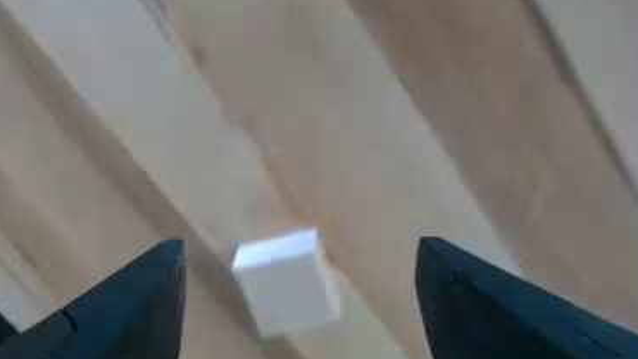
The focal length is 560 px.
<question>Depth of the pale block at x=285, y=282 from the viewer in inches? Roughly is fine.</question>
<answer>8 inches</answer>
